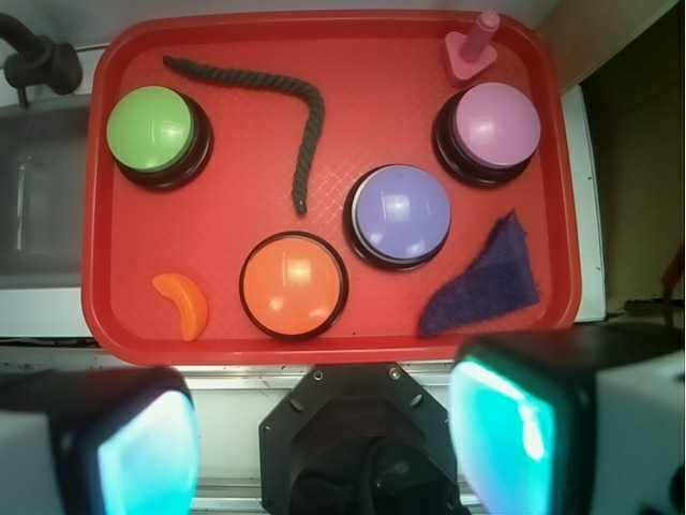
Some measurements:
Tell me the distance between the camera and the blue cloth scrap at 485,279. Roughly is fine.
11 in.
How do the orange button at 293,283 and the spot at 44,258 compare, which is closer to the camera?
The orange button at 293,283, by the look of it.
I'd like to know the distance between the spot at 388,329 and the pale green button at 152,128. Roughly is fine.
Around 10 in, point to point.
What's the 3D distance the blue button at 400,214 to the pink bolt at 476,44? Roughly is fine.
About 6 in apart.
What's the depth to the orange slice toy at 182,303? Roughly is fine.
It's 11 in away.
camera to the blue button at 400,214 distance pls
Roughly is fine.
10 in from the camera.
